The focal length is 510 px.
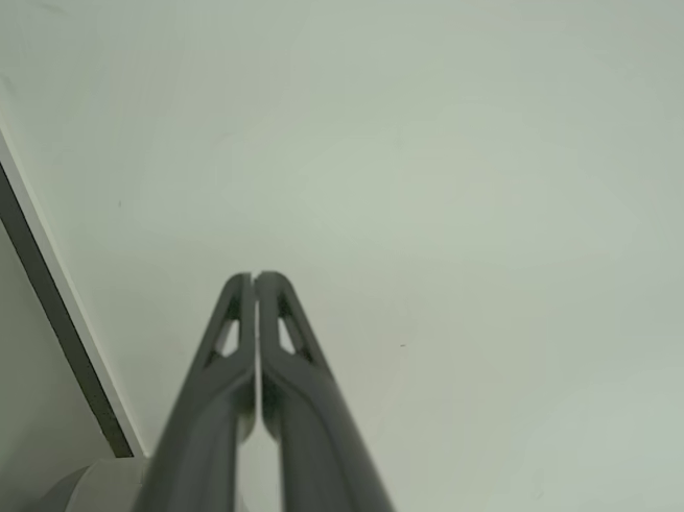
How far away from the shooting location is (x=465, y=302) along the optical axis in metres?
0.867

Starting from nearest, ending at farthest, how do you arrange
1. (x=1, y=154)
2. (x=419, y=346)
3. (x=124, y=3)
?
(x=124, y=3), (x=1, y=154), (x=419, y=346)

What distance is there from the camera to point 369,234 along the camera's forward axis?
79.3 cm

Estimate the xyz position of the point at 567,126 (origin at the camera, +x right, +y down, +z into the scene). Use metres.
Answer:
(0.294, -0.172, 0.730)

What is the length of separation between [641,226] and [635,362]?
10.44 inches

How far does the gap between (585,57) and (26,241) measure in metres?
0.833

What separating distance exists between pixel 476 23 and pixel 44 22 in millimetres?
548

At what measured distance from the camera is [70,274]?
31.07 inches

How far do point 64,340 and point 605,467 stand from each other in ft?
3.478

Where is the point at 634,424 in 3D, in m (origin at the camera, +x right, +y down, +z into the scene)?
(0.526, 0.308, 1.028)

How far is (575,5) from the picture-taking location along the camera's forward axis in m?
0.653

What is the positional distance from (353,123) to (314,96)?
65 mm

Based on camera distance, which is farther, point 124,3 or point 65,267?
point 65,267

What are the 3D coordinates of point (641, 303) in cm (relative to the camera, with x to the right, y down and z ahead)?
(46.3, 7.5, 88.7)

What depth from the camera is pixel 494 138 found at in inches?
28.77

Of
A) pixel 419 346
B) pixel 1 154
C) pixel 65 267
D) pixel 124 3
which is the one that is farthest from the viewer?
pixel 419 346

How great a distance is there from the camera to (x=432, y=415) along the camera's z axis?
3.265 feet

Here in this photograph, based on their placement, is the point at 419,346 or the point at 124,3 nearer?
the point at 124,3

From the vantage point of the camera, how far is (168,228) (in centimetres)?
76.1

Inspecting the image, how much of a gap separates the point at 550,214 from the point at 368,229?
259 millimetres

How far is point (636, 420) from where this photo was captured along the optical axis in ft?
3.354

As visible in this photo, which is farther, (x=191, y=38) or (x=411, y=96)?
(x=411, y=96)

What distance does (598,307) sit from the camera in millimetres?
887
